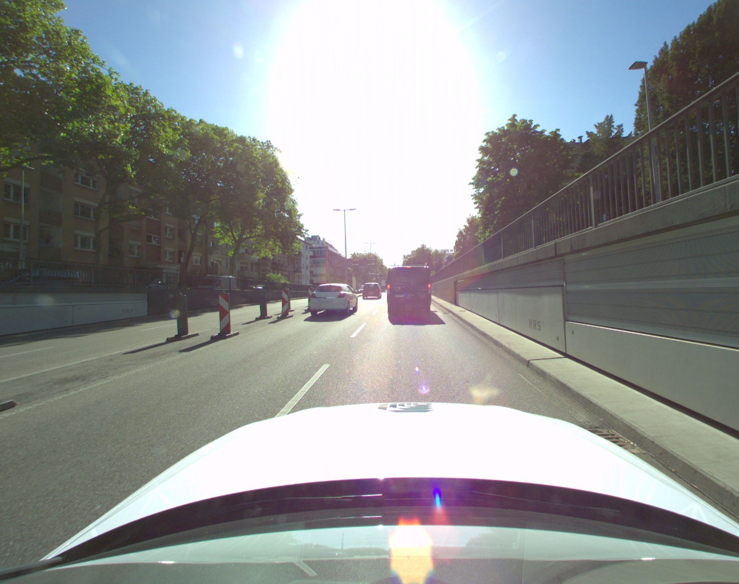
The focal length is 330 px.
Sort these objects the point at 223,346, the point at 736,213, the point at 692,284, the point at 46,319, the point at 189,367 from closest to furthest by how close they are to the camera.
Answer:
1. the point at 736,213
2. the point at 692,284
3. the point at 189,367
4. the point at 223,346
5. the point at 46,319

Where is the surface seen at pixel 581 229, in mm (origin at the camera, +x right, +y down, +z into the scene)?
(3563, -1033, 5159)

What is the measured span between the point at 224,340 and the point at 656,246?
29.9 ft

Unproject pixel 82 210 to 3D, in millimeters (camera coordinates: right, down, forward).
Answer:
(-26210, -7499, 32994)

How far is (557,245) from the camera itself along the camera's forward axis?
5.35 m

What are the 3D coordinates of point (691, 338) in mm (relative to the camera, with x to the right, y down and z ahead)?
(3148, 454, 2941)

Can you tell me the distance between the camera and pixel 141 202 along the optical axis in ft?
101

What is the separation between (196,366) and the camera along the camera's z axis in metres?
6.36

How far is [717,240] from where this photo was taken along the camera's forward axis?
2.59 meters

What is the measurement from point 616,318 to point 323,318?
37.1 ft

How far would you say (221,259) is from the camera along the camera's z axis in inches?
2025

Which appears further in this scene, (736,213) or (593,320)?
(593,320)

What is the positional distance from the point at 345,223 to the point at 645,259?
101ft

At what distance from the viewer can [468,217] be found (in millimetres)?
56810

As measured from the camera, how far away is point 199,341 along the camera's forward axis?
361 inches

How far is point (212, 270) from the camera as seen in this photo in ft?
157

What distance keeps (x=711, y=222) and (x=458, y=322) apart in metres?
9.18

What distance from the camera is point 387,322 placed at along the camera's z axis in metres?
12.2

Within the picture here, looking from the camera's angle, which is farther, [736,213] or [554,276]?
[554,276]

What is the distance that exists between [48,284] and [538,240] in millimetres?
18160

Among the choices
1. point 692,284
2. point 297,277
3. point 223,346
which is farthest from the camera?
point 297,277

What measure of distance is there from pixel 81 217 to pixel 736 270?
131ft

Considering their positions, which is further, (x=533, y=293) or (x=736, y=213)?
(x=533, y=293)
